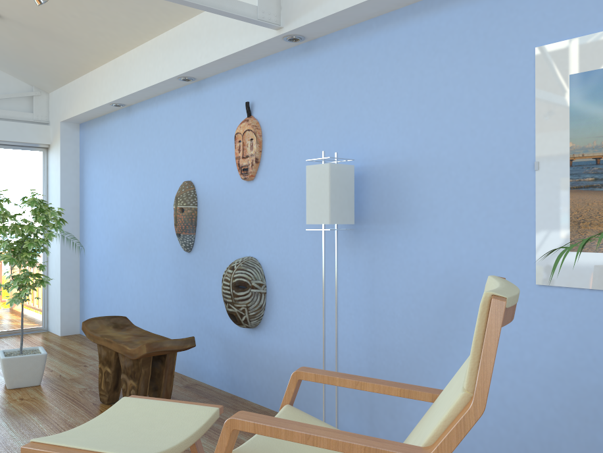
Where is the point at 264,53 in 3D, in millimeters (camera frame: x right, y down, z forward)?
(-226, -1064, 3570)

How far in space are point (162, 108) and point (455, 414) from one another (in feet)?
12.5

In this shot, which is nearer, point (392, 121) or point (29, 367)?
point (392, 121)

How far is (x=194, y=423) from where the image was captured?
2197 millimetres

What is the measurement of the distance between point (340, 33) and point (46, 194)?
4335 millimetres

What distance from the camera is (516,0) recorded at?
2.39 metres

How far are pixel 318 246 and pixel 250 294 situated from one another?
0.61 m

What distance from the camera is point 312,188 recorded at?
2954 mm

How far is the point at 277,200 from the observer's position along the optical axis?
3567 mm

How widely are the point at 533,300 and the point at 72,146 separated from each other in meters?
5.08

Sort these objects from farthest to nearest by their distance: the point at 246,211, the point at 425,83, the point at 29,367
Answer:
the point at 29,367, the point at 246,211, the point at 425,83

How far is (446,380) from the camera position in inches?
105

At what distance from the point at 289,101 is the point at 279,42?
344 mm

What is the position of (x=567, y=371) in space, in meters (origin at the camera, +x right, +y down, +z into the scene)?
(1.01, 0.55, 2.24)

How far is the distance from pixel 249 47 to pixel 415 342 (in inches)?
76.6

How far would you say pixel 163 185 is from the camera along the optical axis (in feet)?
15.3

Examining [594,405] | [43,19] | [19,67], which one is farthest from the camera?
[19,67]

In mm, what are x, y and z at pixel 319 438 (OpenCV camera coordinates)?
(48, 568, 1573)

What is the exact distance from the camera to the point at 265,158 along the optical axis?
3.66 metres

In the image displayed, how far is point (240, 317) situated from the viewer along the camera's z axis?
3661mm

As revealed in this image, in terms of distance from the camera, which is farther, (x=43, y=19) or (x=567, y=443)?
(x=43, y=19)

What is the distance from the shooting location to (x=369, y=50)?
300 cm

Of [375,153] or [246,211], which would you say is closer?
[375,153]
